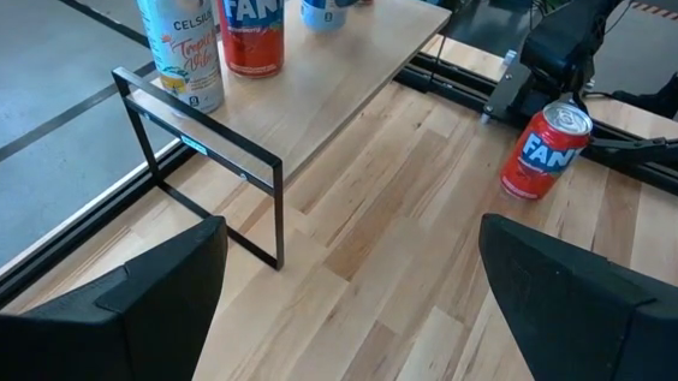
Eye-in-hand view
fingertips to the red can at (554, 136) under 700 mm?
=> Yes
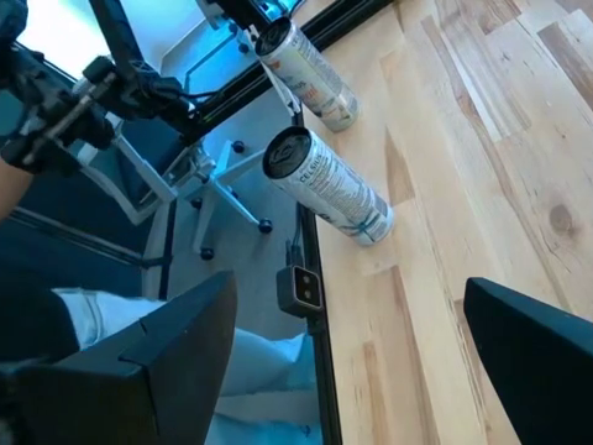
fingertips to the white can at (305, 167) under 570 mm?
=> Yes
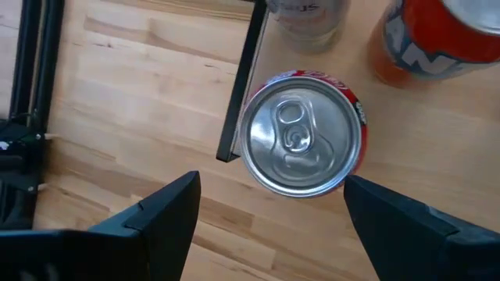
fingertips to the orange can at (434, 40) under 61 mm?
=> No
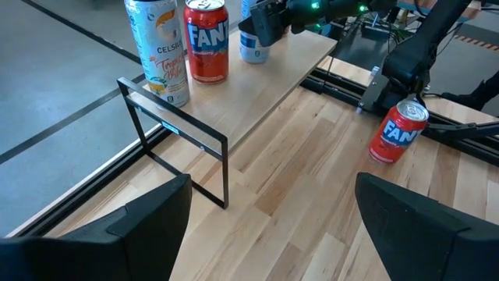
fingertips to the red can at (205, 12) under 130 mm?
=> No
